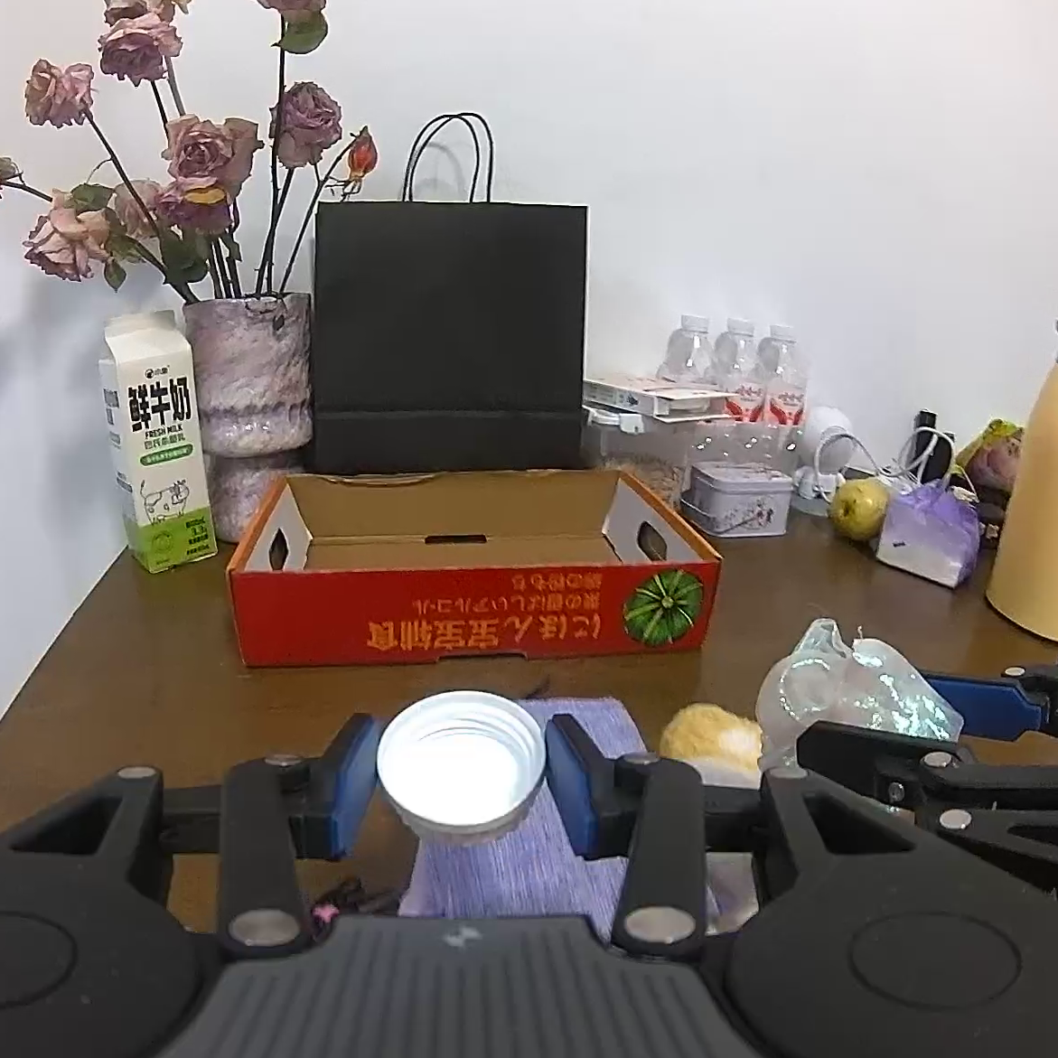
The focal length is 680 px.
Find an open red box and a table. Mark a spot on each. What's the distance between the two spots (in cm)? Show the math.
Open red box: at (468, 610), depth ≈ 43.2 cm
Table: at (125, 669), depth ≈ 43.2 cm
Gap across the image ≈ 24.7 cm
Depth gap = 43.2 − 43.2 = 0.0 cm
Total distance = √(gap across the image² + depth gap²) = √(24.7² + 0.0²) = 24.7 cm
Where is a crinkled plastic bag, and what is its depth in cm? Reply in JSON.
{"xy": [847, 676], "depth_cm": 16.1}
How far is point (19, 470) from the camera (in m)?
0.685
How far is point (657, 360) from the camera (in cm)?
73.9
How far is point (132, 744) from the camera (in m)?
0.357
